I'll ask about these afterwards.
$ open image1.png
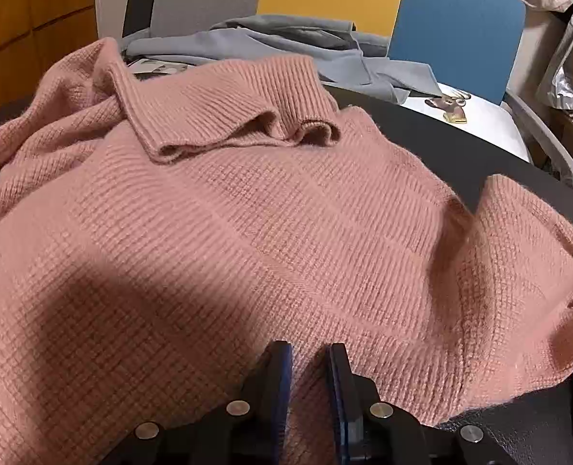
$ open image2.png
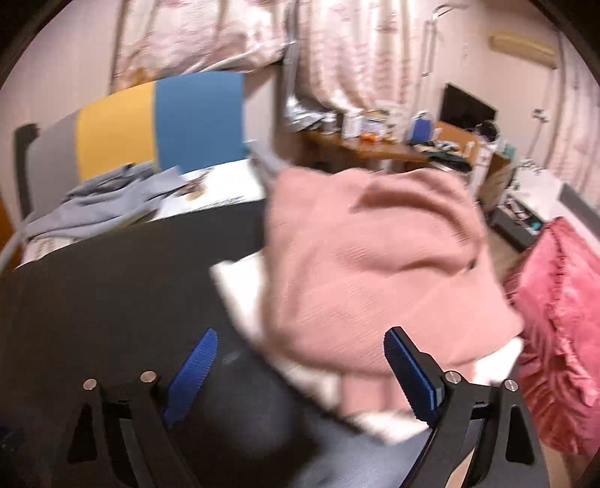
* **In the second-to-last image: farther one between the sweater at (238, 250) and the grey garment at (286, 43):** the grey garment
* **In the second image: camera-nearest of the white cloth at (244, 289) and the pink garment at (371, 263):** the pink garment
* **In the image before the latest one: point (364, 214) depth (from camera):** 16cm
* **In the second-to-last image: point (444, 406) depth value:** 8cm
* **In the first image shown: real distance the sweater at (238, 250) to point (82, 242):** 7cm
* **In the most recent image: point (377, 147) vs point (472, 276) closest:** point (472, 276)
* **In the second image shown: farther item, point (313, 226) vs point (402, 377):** point (313, 226)
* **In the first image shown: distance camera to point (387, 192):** 17cm
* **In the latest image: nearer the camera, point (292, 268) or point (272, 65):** point (292, 268)
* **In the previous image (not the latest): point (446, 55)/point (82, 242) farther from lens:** point (446, 55)
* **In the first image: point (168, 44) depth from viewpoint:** 62cm
